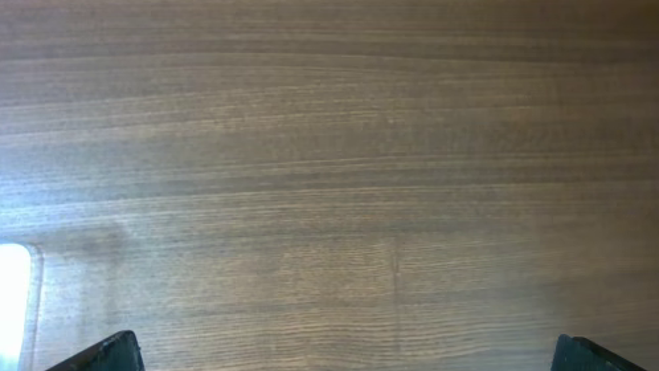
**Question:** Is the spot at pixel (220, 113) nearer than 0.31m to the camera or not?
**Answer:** Nope

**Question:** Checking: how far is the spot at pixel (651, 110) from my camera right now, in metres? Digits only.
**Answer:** 0.39

